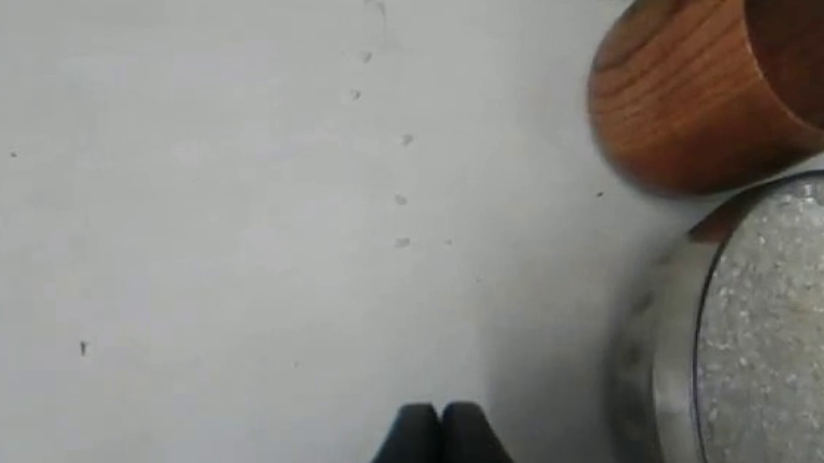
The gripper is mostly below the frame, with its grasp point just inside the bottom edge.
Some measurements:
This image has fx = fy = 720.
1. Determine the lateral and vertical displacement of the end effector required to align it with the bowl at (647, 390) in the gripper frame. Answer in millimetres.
61 millimetres right, then 36 millimetres down
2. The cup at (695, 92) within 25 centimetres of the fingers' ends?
yes
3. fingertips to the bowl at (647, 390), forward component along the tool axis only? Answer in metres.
0.084 metres
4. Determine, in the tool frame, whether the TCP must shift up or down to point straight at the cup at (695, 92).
up
